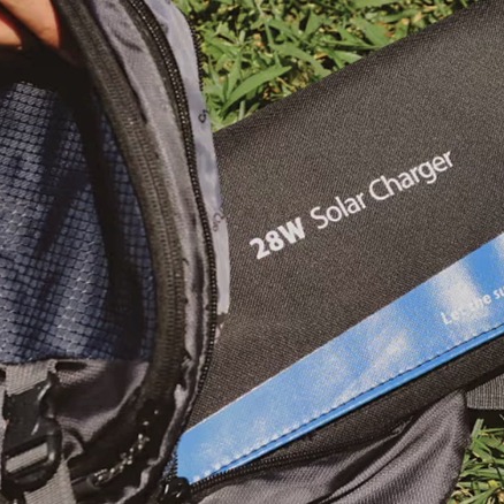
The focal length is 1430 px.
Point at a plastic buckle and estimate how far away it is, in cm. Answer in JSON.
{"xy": [31, 438], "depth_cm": 67.5}
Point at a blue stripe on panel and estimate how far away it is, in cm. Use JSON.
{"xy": [450, 312], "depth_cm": 76.2}
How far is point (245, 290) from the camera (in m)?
0.750
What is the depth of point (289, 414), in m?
0.747
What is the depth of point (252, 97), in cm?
94.4
